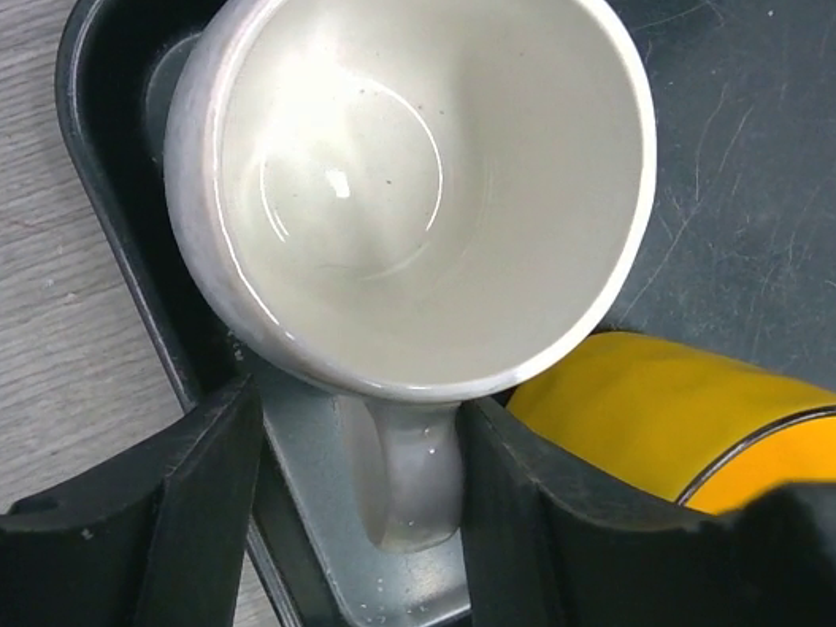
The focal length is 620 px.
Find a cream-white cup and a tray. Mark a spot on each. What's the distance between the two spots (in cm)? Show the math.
Cream-white cup: pixel (410, 146), depth ≈ 17.1 cm
Tray: pixel (747, 30), depth ≈ 19.8 cm
Difference in the image plane ≈ 12.0 cm
Depth difference = 19.8 − 17.1 = 2.7 cm
Straight-line distance = √(difference in the image plane² + depth difference²) = √(12.0² + 2.7²) = 12.3 cm
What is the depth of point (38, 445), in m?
0.182
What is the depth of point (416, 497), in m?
0.128
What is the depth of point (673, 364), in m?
0.165
